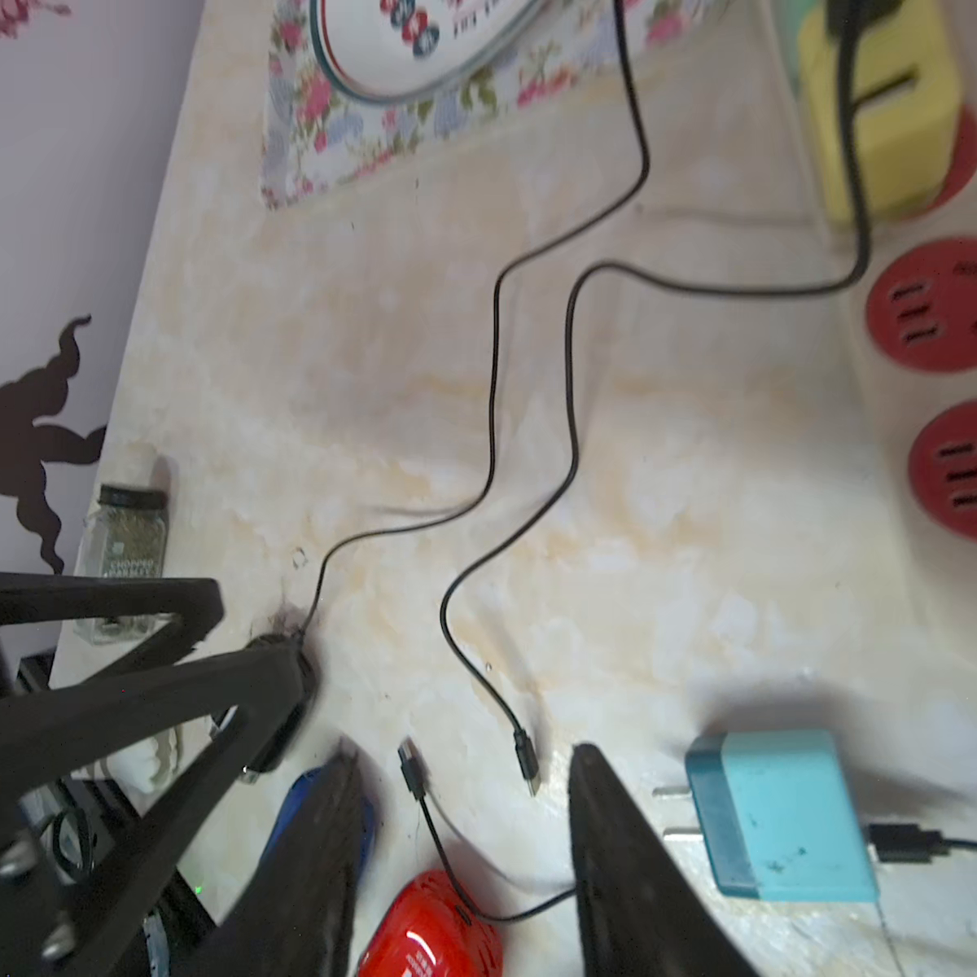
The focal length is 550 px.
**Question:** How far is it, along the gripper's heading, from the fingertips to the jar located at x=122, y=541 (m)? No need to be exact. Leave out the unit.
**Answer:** 0.27

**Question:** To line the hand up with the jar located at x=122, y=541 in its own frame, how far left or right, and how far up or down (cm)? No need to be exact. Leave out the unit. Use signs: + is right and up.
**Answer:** [-25, -13]

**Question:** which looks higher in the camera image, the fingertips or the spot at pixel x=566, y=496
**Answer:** the spot at pixel x=566, y=496

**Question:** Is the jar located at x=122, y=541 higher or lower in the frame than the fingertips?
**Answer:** higher

